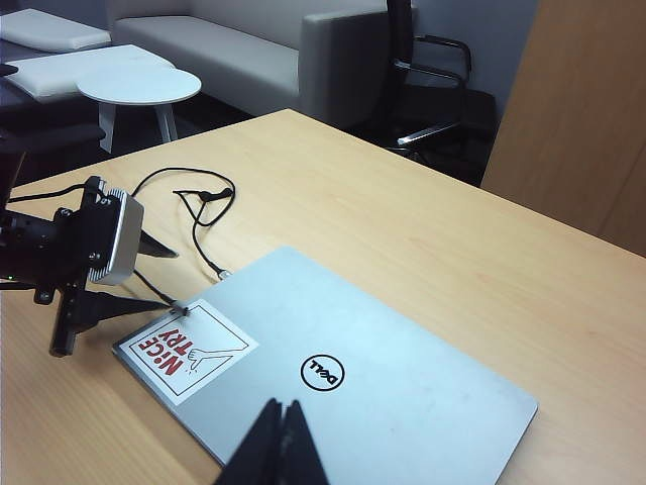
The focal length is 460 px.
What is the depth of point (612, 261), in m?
0.641
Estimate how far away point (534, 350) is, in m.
0.492
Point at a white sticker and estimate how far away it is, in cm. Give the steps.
Pixel: (180, 353)
Edge pixels: (147, 376), (227, 318)
Size in pixels = sqrt((227 - 147)^2 + (376 - 318)^2) = 99 px
Real size: about 9.0 cm
Depth = focal length * real size / size in pixels = 460 * 9.0 / 99 = 41.8 cm
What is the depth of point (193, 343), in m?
0.432
